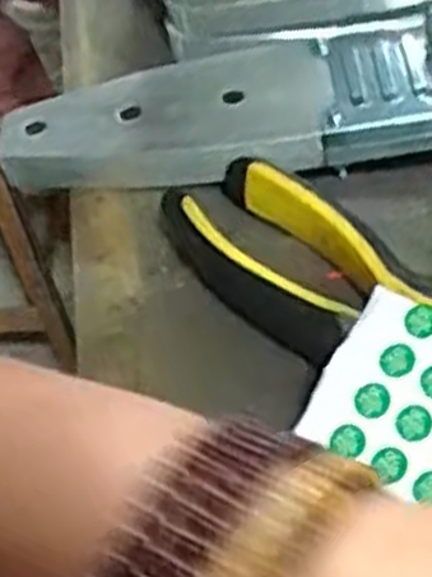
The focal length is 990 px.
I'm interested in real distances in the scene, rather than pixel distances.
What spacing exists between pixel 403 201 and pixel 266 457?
22.4cm

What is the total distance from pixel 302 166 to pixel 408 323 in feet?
0.343

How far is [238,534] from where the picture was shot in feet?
0.447

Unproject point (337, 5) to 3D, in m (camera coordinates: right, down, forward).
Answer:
(0.048, -0.110, 0.398)

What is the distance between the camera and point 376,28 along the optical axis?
39.5 cm

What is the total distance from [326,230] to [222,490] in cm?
19.1

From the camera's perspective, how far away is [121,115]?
0.370 m

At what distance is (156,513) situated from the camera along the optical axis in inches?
5.51

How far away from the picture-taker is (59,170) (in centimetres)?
36.4

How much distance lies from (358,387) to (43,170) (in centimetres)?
15.6

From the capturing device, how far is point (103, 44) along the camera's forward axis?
1.457 feet

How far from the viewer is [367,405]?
0.858 feet

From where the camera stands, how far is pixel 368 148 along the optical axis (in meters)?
0.352

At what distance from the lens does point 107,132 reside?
0.368m

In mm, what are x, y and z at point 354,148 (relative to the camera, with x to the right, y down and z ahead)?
(49, -49, 351)

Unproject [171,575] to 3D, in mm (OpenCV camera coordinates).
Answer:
(-6, 39, 134)
